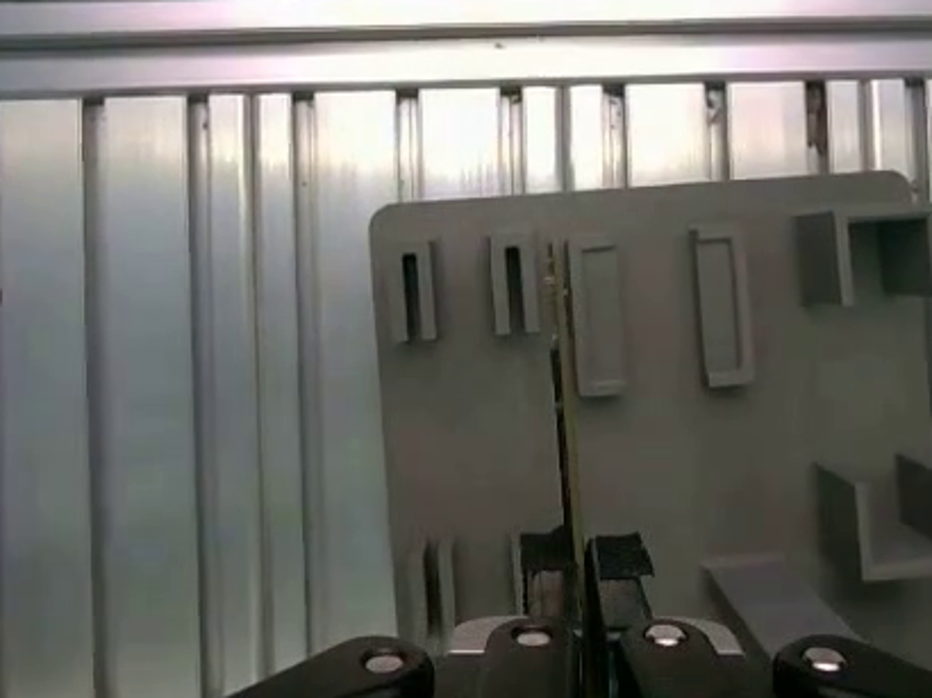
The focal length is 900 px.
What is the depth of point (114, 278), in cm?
34.2
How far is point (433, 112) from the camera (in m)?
0.349
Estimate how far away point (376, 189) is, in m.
0.346
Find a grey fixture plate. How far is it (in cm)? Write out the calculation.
Location: (758, 380)
Edge pixels: (387, 453), (931, 417)
Size in pixels = √((931 − 387)² + (453 − 417)²) = 545 px
True size ≈ 20.8 cm
Depth = focal length × true size ÷ size in pixels = 900 × 20.8 ÷ 545 = 34.3 cm
